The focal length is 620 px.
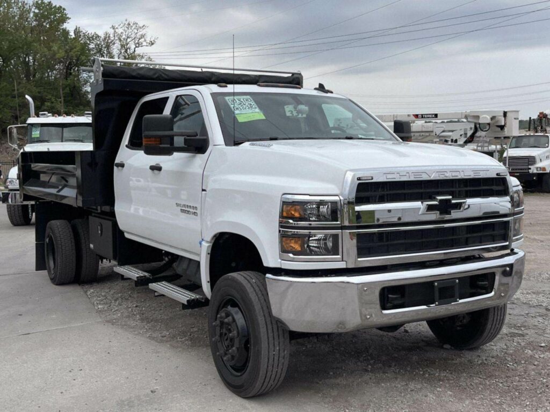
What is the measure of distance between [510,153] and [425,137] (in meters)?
5.47

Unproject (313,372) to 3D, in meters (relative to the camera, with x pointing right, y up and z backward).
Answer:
(0.29, -1.24, -4.59)

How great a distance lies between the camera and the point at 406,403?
3.98m

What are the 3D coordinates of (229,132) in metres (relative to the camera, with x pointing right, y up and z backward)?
(-0.35, 0.56, -4.69)

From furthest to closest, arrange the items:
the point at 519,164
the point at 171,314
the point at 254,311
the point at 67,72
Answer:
the point at 67,72 > the point at 519,164 > the point at 171,314 > the point at 254,311

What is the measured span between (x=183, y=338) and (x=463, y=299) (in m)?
2.59

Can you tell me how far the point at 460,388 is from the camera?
421 cm

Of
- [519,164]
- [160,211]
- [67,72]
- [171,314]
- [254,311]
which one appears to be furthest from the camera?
[67,72]

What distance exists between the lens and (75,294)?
7.32 m

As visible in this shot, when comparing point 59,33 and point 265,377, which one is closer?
point 265,377

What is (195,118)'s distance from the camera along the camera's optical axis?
16.6 ft

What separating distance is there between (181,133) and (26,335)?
2589mm

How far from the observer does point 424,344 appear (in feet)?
17.1

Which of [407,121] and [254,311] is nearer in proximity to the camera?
[254,311]

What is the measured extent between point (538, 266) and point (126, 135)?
5.73 metres

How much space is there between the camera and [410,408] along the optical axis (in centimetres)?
389

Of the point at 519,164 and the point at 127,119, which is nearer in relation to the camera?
the point at 127,119

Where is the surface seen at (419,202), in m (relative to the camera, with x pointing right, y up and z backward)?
(0.88, 0.02, -3.77)

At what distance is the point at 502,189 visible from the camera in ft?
13.6

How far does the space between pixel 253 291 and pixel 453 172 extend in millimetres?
1456

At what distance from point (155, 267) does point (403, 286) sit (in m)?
3.08

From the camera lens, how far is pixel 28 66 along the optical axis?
2505 inches

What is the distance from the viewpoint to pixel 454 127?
92.0 feet
